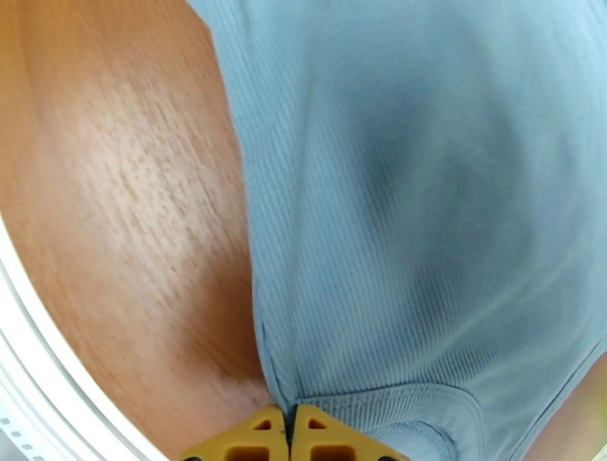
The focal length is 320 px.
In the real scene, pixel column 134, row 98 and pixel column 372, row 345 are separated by 11 cm, point to point.
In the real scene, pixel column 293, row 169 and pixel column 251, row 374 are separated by 7 cm, point to point.
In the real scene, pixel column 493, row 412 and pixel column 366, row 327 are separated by 10 cm, point to point.
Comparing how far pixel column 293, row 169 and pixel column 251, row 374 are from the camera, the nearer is pixel column 293, row 169.
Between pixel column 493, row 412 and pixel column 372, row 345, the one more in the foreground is pixel column 372, row 345.
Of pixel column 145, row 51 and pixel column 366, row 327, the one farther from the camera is pixel column 366, row 327.
